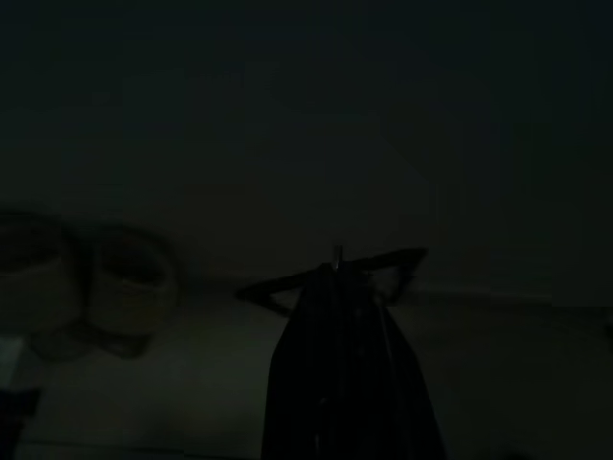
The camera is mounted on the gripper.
### If I'm looking through this camera, how far away is the spot at pixel <125, 352> (centimetres)? Round it.
59 cm.

